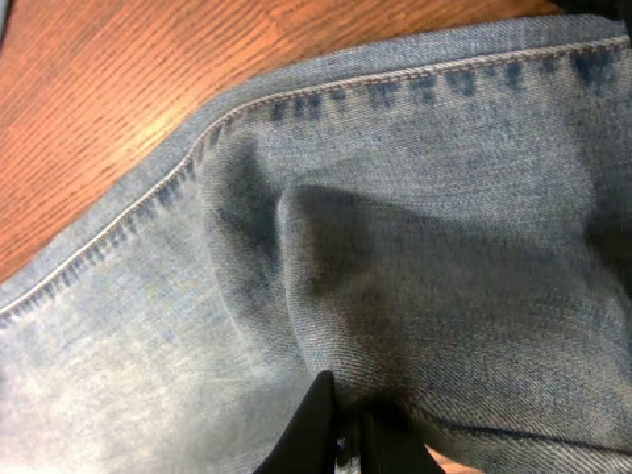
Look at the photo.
Comparing how far the spot at pixel (620, 55) and the spot at pixel (227, 48) are from the camera, the farther is the spot at pixel (227, 48).
Looking at the spot at pixel (393, 238) and the spot at pixel (21, 271), the one further back is the spot at pixel (21, 271).
For the spot at pixel (539, 171) versus the spot at pixel (353, 179), the deeper object is the spot at pixel (353, 179).
The z-distance from the camera to the spot at pixel (220, 88) is 163 mm.
Measured point to point, the spot at pixel (353, 179) and the spot at pixel (539, 171) are 59 mm apart.
The direct distance between the spot at pixel (620, 55) and the spot at pixel (393, 238) works out to 81 mm.
Straight-line distance, the spot at pixel (227, 48) to the spot at pixel (220, 88): 15 mm.
